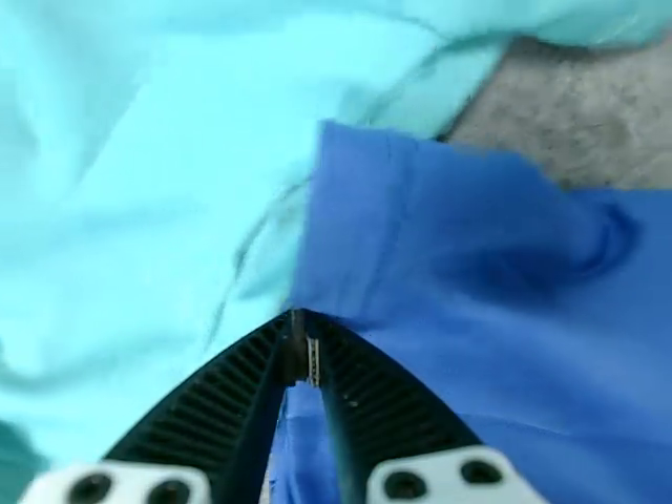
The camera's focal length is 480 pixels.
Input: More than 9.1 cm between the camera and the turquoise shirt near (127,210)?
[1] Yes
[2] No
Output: 1
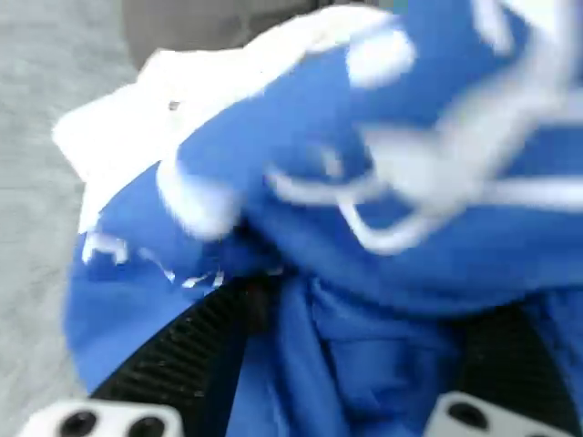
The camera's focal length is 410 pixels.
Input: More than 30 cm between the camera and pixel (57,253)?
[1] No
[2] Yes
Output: 1
